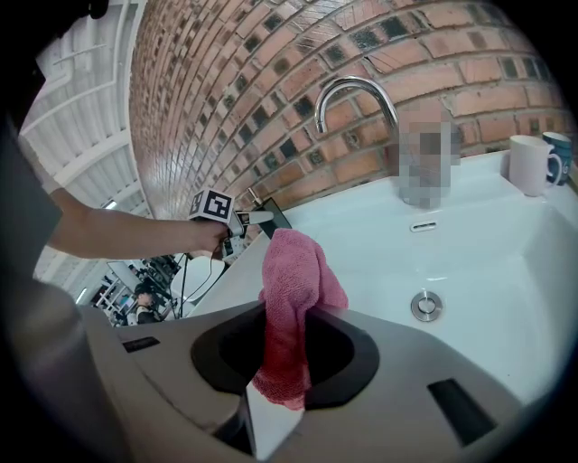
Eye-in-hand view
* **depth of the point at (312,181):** 38.3 centimetres
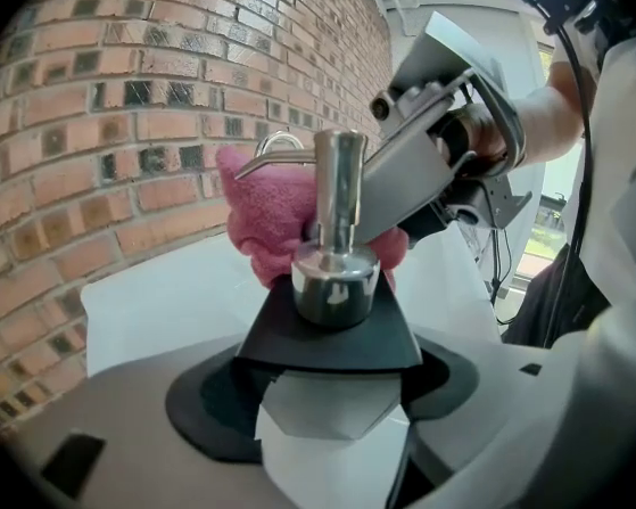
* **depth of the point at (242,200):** 7.3 centimetres
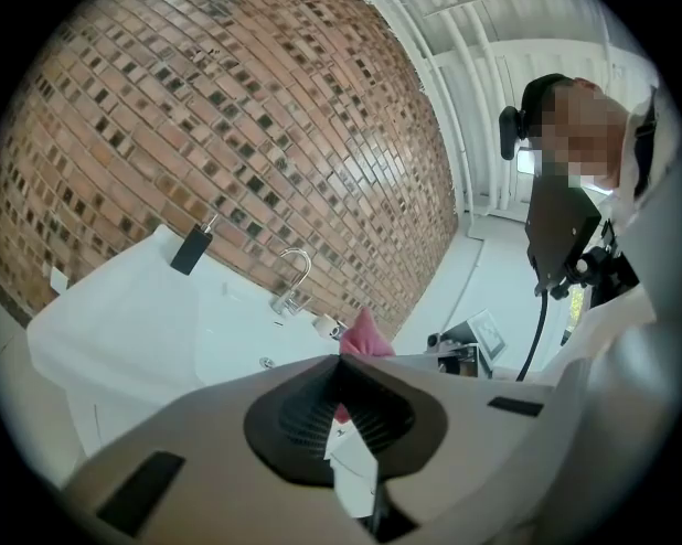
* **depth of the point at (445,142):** 111.6 centimetres
